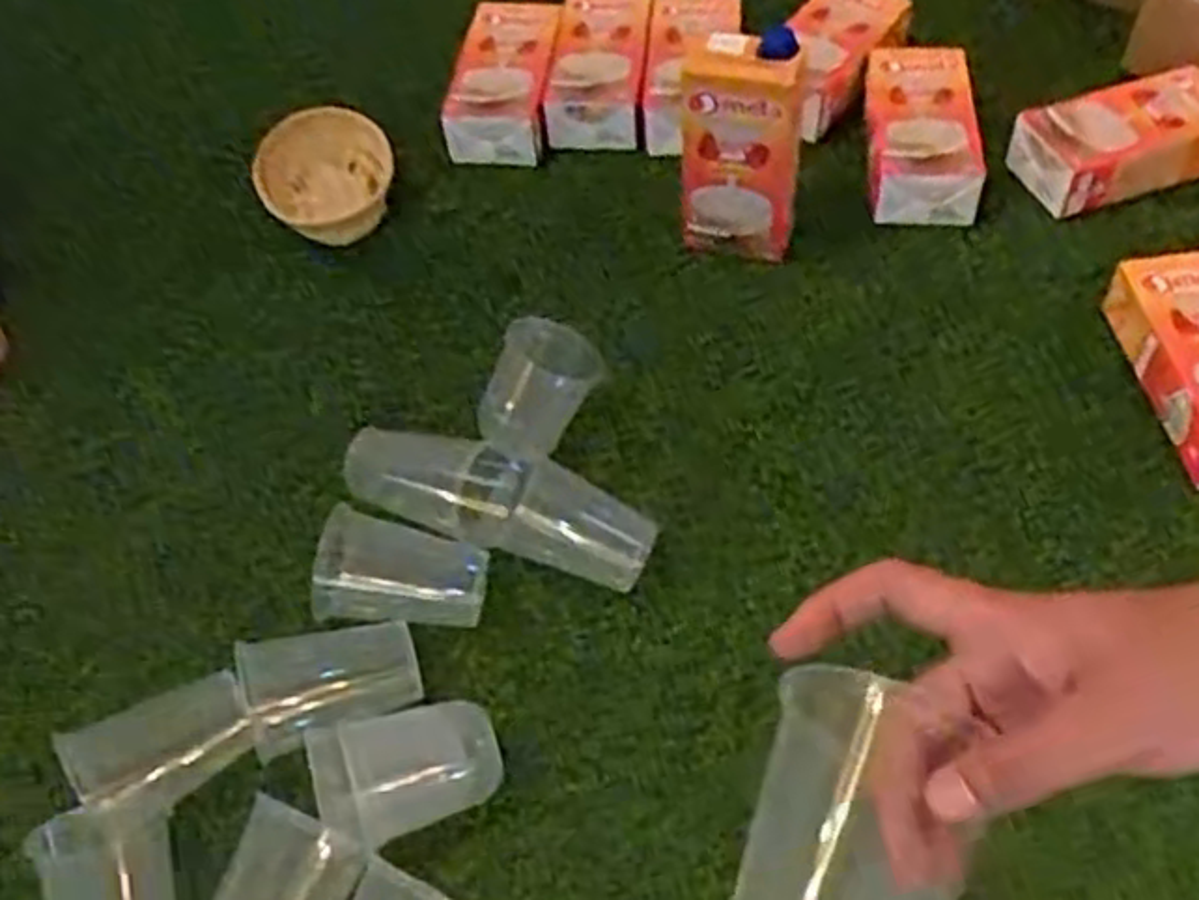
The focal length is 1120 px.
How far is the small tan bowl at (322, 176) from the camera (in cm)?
110.8
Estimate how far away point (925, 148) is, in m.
1.057
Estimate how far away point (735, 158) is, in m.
0.957
